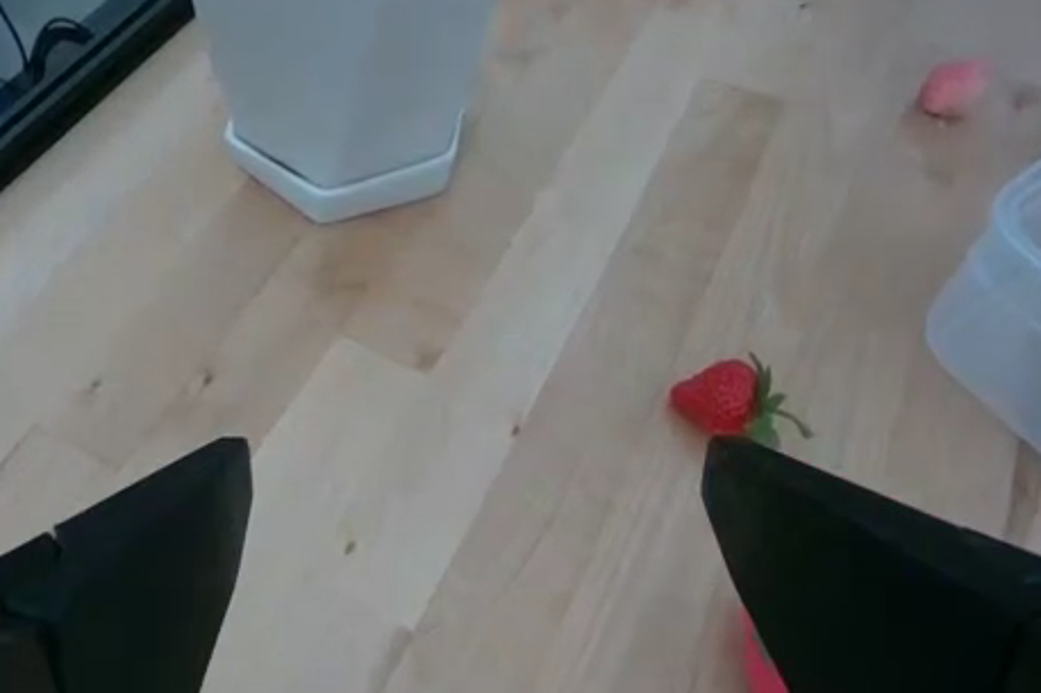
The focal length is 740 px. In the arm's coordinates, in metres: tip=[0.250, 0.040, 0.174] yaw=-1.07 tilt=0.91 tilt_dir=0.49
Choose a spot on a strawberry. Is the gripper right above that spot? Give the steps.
Strawberry: at (728, 396)
Going straight down, the gripper lands at: (440, 674)
Gap right in the picture ≈ 0.119 m
Gap up in the picture ≈ 0.100 m
Picture right, in the arm's axes = (cos(yaw), sin(yaw)) = (cos(-1.07), sin(-1.07)) = (0.480, -0.877)
Picture up, in the arm's axes = (-sin(yaw), cos(yaw)) = (0.877, 0.480)
Move = gap right * picture right + gap up * picture up = 0.119 * (0.480, -0.877) + 0.100 * (0.877, 0.480) = (0.145, -0.056) m
Target = tip + move = (0.250, 0.040) + (0.145, -0.056) = (0.395, -0.016) m
Distance to move = sqrt(0.145^2 + (-0.056)^2) = 0.155 m
Lined up (within 0.02 m)? 0.155 >= 0.02, so no
